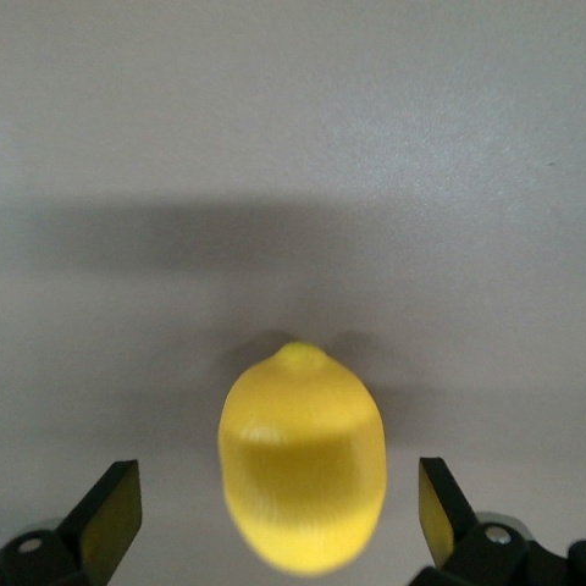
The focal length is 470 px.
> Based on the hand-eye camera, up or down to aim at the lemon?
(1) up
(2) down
1
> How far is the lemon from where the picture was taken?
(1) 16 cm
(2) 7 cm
1
